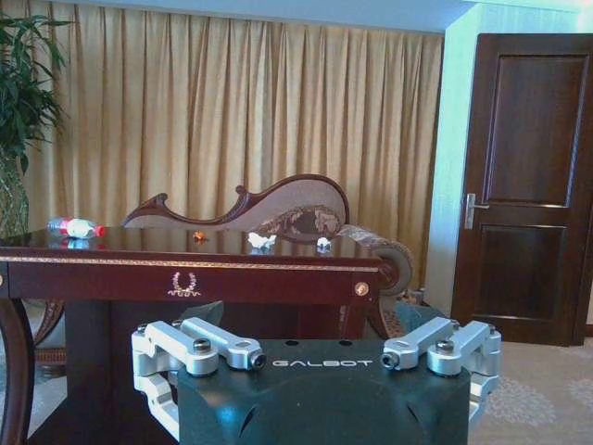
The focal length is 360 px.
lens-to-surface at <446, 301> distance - 2.6 metres
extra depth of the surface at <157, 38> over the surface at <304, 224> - 0.5 metres
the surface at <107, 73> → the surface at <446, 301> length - 3.2 metres
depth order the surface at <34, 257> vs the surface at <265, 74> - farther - The surface at <265, 74>
